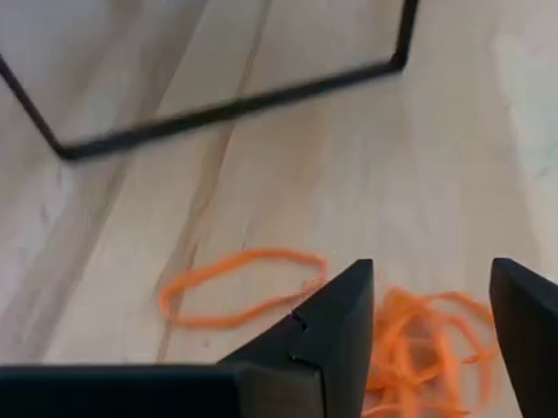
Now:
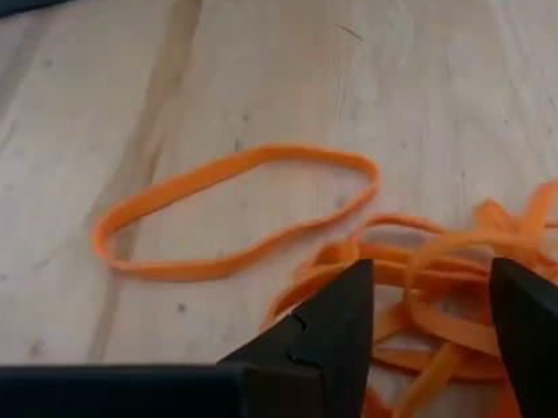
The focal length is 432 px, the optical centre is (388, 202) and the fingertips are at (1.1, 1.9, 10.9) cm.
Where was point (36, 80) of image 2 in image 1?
[125, 197]
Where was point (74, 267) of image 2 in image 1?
[145, 319]
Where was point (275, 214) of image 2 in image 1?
[263, 291]
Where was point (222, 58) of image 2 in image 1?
[236, 187]
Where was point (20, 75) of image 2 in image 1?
[115, 194]
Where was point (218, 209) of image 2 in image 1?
[229, 287]
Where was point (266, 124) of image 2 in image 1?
[261, 234]
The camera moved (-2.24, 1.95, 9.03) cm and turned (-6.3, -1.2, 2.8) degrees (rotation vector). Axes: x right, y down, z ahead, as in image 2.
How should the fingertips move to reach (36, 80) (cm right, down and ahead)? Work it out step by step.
In image 1: (125, 197)
Lens distortion: small
Corrected for the turn = (125, 197) rotated by (6.3, 1.2, -2.8) degrees = (135, 162)
Disparity in x = 135 - 36 = 99 px
Pixels from centre = 135 - 388 = -253 px
Depth = (focal length · move right - pixels from centre · move ahead) / disparity = (432 · (-2.24) - (-253) · 9.03) / 99 = (-967.68 - (-2284.59)) / 99 = 1316.91 / 99 = 13.3 cm
Right of the camera ≈ -11.0 cm
Down from the camera ≈ -3.8 cm
Offset = (right, down, depth) - fingertips = (-11.0, -3.8, 13.3) - (1.1, 1.9, 10.9) = (-12.1, -5.7, 2.4) cm
Between the fingers? no
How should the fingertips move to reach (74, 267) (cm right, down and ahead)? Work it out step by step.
In image 1: (145, 319)
Lens distortion: small
Corrected for the turn = (145, 319) rotated by (6.3, 1.2, -2.8) degrees = (167, 279)
Disparity in x = 167 - 74 = 93 px
Pixels from centre = 167 - 388 = -221 px
Depth = (focal length · move right - pixels from centre · move ahead) / disparity = (432 · (-2.24) - (-221) · 9.03) / 93 = (-967.68 - (-1995.63)) / 93 = 1027.95 / 93 = 11.1 cm
Right of the camera = (x - centre x) · depth / focal length = (74 - 388) · 11.1 / 432 = -8.1 cm
Down from the camera = (y - centre y) · depth / focal length = (267 - 202) · 11.1 / 432 = 1.7 cm
Offset = (right, down, depth) - fingertips = (-8.1, 1.7, 11.1) - (1.1, 1.9, 10.9) = (-9.2, -0.2, 0.2) cm
Between the fingers? no
